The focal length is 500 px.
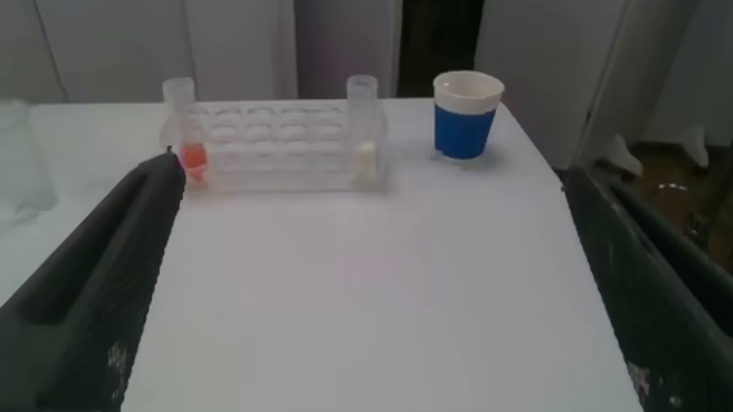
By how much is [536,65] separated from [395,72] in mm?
584

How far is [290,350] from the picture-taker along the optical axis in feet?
1.253

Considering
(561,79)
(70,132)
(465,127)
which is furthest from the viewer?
(561,79)

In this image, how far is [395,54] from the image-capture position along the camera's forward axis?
128.4cm

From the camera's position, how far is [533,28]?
1574mm

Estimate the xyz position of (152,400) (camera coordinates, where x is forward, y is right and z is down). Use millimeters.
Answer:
(344, -150, 136)

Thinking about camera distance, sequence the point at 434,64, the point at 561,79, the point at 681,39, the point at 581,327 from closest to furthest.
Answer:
the point at 581,327, the point at 561,79, the point at 681,39, the point at 434,64

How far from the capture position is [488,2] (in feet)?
5.081

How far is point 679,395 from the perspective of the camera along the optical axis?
84 millimetres

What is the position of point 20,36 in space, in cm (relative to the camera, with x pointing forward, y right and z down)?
(129.8, -94.7, -46.5)

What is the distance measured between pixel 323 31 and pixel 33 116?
880 millimetres

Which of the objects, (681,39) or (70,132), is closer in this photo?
(70,132)

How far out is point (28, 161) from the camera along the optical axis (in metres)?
0.475

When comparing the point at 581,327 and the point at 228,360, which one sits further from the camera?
the point at 581,327

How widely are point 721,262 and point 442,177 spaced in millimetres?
1350

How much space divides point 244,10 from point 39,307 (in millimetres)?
1193

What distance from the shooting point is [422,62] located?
2.737 metres

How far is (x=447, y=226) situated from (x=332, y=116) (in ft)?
0.565

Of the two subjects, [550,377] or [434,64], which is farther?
[434,64]

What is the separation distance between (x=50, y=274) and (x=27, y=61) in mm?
1603

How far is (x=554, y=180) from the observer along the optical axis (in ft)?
1.910

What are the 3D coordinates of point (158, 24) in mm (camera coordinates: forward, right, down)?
(1346, -576, -505)

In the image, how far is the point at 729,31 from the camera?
176.3 cm
